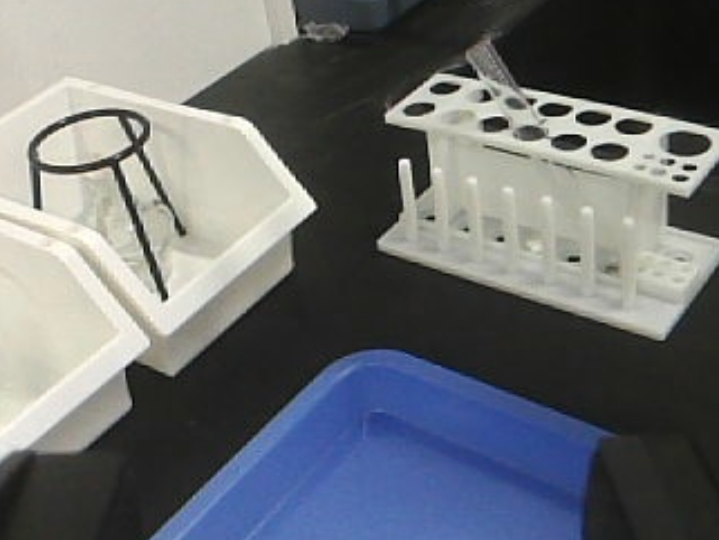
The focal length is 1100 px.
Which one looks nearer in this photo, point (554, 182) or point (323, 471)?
point (323, 471)

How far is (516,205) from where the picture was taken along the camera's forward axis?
719mm

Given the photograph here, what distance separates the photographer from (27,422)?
60.3 centimetres

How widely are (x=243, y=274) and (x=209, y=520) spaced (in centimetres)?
20.2

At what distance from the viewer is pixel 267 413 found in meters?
0.68

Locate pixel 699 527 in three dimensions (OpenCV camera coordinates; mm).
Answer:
(30, 23, 98)

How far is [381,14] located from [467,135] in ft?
1.22

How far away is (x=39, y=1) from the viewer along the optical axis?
0.88m

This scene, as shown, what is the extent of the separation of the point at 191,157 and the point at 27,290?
169 mm

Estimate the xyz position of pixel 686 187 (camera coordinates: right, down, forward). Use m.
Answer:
(0.192, -0.048, 0.645)

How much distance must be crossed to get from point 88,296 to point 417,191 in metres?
0.30

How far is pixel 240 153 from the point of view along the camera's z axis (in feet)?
2.47

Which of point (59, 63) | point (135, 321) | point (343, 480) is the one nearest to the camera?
point (343, 480)

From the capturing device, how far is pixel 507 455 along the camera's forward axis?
2.006ft

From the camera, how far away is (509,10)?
3.583ft

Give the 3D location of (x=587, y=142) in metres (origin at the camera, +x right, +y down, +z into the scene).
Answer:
(0.145, -0.080, 0.693)

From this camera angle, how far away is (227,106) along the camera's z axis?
3.308ft

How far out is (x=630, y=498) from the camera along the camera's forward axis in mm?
103

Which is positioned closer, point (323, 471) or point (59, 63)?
point (323, 471)

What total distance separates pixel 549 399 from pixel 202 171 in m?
0.30

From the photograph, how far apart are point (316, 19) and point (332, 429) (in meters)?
0.57

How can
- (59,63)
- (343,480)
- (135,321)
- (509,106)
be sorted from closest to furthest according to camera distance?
1. (343,480)
2. (135,321)
3. (509,106)
4. (59,63)

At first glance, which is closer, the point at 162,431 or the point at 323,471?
the point at 323,471
